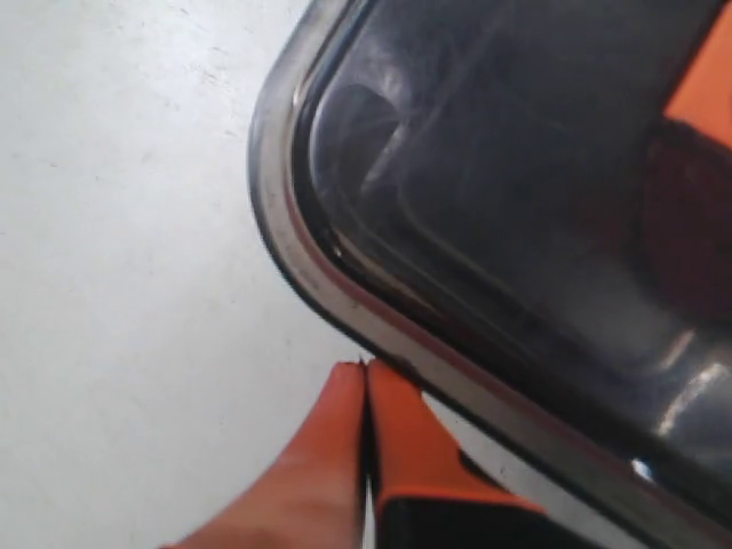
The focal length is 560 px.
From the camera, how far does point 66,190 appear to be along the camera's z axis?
22.0 cm

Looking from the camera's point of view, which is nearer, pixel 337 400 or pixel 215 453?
pixel 337 400

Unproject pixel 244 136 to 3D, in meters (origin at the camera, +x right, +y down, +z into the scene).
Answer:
(-0.044, -0.041, 0.207)

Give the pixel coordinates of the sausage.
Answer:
(686, 230)

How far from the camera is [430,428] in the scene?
8.7 cm

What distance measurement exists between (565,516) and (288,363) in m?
0.097

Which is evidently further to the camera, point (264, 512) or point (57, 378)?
point (57, 378)

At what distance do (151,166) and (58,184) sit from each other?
0.132ft

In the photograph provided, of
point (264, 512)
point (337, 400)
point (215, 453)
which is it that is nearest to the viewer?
point (264, 512)

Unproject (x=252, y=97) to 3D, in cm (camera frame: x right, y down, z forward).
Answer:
(-4.1, -5.6, 20.8)

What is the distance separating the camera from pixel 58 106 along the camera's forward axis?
226mm

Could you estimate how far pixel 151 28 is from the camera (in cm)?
22.1

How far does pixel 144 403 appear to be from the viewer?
0.663 feet

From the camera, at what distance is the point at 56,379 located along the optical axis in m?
0.211

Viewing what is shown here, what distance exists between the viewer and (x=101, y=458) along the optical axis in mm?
203

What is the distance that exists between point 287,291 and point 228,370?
0.035m

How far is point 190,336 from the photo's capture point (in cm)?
20.1

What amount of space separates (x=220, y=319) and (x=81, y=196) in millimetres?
76
